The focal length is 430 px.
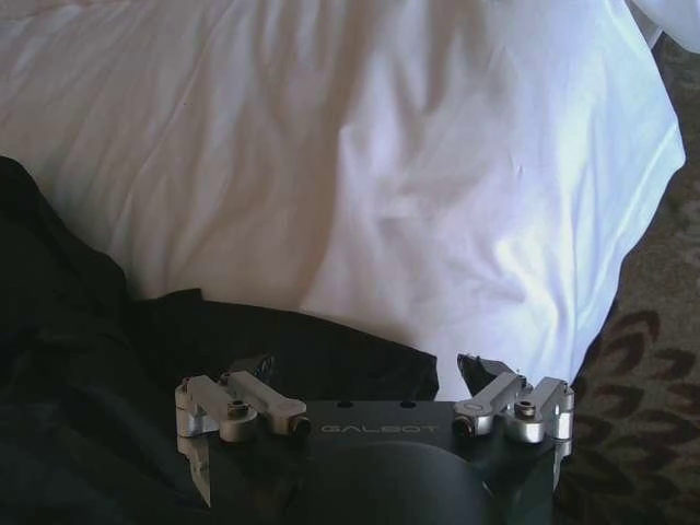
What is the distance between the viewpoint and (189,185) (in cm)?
38.5

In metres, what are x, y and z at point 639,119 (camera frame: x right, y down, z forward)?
(0.216, -0.108, 0.312)

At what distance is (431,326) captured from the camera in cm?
25.7

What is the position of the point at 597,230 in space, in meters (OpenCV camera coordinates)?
(0.177, -0.025, 0.297)

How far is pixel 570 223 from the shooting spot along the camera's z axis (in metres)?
0.27

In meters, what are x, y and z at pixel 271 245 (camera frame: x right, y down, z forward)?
(-0.053, -0.015, 0.311)

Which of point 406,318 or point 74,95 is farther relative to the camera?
point 74,95

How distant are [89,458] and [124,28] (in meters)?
0.60

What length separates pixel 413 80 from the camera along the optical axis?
11.63 inches

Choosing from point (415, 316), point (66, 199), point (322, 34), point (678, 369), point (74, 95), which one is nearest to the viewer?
point (415, 316)

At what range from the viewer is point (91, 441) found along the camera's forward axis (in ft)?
0.81

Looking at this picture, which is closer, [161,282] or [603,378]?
[161,282]

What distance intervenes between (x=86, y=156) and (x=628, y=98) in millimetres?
538

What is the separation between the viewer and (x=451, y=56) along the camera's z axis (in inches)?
11.37

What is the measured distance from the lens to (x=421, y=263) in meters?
0.27

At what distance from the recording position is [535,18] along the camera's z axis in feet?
0.90

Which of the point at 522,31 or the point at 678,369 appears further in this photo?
the point at 678,369

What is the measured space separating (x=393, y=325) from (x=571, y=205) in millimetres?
137

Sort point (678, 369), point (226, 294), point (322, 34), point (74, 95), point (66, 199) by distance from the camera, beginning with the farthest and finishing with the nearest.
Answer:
point (678, 369) > point (74, 95) > point (66, 199) > point (322, 34) > point (226, 294)

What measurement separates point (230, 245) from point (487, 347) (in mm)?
201

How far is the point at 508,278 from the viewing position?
0.863 ft

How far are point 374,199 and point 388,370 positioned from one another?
115 millimetres

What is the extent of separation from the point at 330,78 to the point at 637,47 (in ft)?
0.73
